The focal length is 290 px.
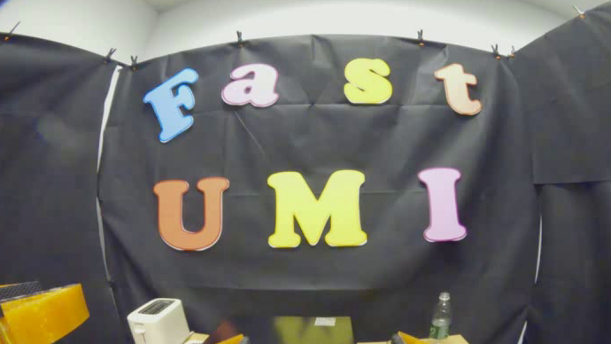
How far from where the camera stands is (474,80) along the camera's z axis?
3.418 feet

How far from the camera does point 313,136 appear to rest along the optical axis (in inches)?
41.81

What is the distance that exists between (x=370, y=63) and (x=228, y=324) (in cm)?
118.1

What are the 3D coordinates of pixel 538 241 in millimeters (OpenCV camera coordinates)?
(940, 250, 814)

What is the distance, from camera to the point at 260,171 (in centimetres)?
104.5

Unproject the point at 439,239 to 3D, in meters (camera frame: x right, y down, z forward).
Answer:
(0.483, 0.257, 0.904)

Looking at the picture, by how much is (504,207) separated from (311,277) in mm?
812

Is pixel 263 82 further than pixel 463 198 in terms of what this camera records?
Yes

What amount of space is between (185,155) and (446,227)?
3.372ft

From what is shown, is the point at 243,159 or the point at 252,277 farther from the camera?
the point at 243,159

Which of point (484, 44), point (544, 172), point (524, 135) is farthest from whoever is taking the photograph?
point (484, 44)

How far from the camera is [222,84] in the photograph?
1119mm

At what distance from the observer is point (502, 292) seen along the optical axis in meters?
0.806

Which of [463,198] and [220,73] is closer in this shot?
[463,198]

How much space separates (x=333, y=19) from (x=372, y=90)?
503 millimetres

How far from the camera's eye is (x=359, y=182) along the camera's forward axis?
101.6cm

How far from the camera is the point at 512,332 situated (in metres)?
0.750

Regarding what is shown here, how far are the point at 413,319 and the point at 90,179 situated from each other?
1385 mm

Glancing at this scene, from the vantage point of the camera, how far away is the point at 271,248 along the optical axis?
3.205 feet

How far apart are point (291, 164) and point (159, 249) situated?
62.1cm

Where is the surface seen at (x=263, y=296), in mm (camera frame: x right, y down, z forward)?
(-158, 500, 916)

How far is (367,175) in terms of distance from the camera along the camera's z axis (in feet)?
3.341

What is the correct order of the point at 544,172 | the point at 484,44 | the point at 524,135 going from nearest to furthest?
the point at 544,172 < the point at 524,135 < the point at 484,44
